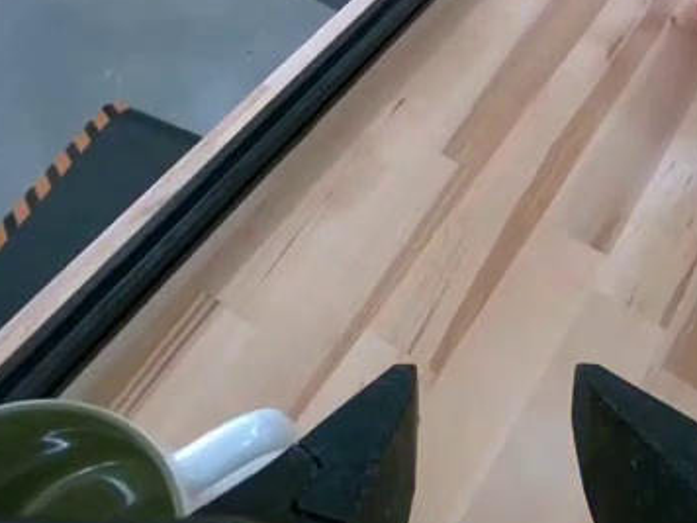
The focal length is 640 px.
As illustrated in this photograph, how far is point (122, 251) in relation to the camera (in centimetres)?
32.6

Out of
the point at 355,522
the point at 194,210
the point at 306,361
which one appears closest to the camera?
the point at 355,522

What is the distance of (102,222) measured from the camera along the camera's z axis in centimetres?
131.1

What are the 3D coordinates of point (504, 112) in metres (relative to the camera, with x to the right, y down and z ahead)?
(0.098, -0.093, 0.390)

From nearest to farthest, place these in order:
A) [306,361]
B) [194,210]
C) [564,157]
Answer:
1. [306,361]
2. [194,210]
3. [564,157]

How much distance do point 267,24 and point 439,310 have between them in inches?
58.00

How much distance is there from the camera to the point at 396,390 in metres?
0.092

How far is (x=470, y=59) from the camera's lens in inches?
16.15

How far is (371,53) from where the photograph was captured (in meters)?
0.399

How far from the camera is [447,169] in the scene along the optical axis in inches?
14.54

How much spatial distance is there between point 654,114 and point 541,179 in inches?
3.95

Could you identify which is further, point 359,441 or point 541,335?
point 541,335

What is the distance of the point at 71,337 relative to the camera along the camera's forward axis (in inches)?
12.08

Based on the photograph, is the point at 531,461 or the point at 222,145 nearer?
the point at 531,461

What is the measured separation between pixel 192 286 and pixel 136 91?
132.8 centimetres

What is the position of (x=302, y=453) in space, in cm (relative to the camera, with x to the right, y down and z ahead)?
(-0.5, 2.2, 7.3)

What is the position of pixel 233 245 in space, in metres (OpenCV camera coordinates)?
(-0.058, -0.008, 0.344)

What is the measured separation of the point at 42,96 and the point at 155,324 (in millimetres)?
1386

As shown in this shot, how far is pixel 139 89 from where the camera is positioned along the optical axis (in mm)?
1537

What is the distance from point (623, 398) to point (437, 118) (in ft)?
1.054

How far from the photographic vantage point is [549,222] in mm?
352

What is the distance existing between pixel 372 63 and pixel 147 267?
0.187 metres

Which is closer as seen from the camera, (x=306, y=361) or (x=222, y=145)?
(x=306, y=361)
